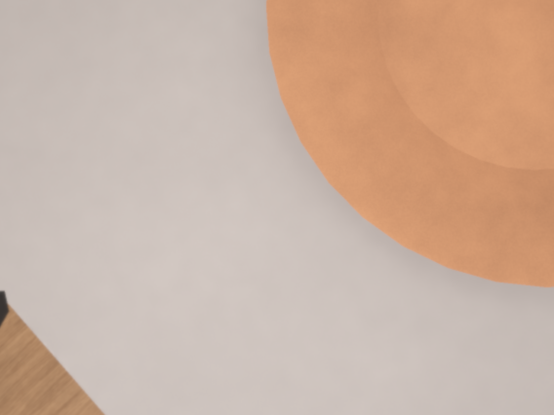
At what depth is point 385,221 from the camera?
0.932 ft

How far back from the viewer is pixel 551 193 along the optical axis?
0.964ft

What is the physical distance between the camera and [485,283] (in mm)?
299

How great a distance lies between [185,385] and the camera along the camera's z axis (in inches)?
11.65

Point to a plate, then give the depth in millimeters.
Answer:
(485, 109), 299 millimeters

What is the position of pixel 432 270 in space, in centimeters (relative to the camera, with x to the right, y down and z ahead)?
(7.7, 3.1, 29.9)

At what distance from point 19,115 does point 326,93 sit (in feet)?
0.511

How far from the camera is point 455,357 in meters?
0.298

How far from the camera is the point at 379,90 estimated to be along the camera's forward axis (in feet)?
0.971

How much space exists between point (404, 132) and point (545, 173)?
72mm

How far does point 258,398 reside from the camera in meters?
0.296

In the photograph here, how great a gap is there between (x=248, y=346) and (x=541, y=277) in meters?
0.142

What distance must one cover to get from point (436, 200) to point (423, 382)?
90 millimetres

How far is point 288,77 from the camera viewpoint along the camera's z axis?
0.287 metres

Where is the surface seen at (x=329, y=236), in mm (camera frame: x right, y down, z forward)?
(26, 14, 300)
